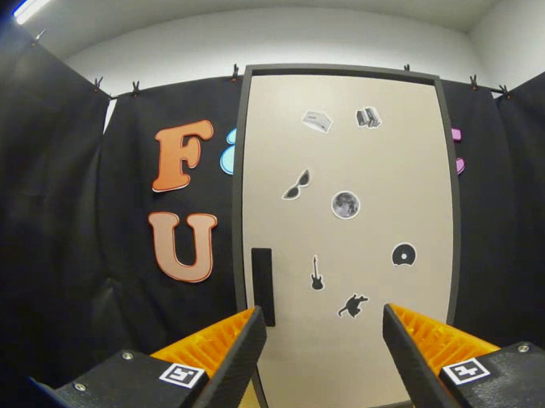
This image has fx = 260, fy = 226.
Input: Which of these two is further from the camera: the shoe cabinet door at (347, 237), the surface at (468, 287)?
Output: The surface at (468, 287), I'd say.
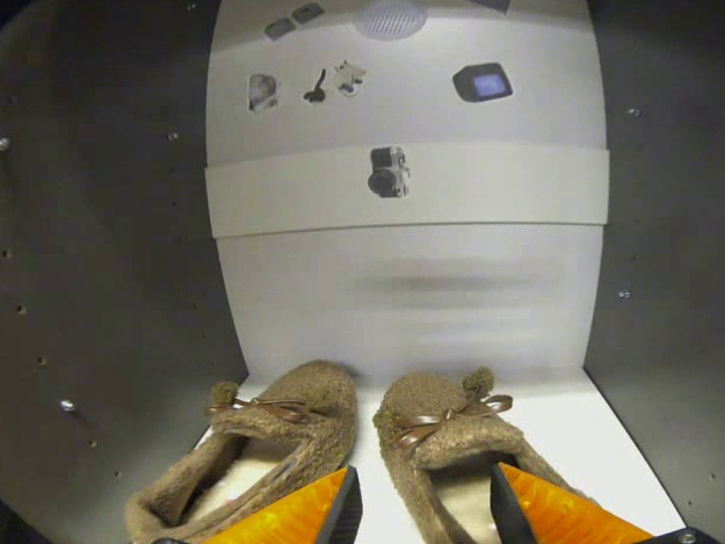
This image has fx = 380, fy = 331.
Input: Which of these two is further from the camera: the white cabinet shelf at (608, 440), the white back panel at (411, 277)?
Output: The white back panel, I'd say.
